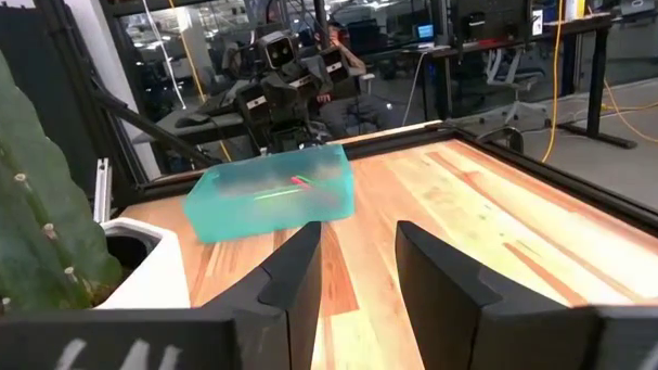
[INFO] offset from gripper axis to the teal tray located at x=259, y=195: 11.3 cm left, 14.9 cm down
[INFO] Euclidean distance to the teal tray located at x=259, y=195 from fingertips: 40.9 cm
